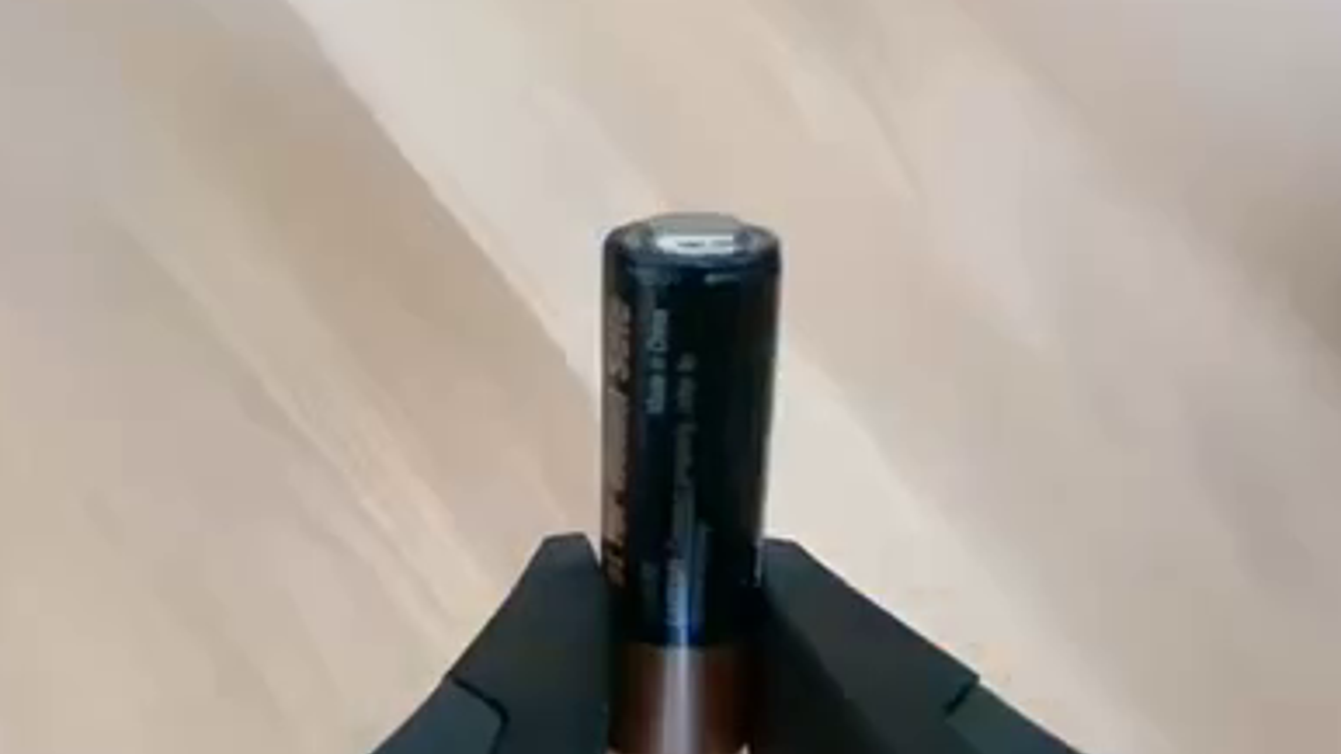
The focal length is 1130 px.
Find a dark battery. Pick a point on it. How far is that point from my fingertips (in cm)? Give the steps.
Where the fingertips would meet: pixel (682, 574), depth ≈ 10.9 cm
Dark battery: pixel (693, 463), depth ≈ 8.6 cm
Forward = object depth - fingertip depth = 8.6 - 10.9 = -2.3 cm
Right of the fingertips ≈ -0.1 cm
Down from the fingertips ≈ -1.2 cm
Total distance = sqrt(forward^2 + right^2 + down^2) = sqrt((-2.3)^2 + (-0.1)^2 + (-1.2)^2) = 2.6 cm
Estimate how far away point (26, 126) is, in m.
0.35
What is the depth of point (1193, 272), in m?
0.28
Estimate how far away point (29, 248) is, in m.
0.33
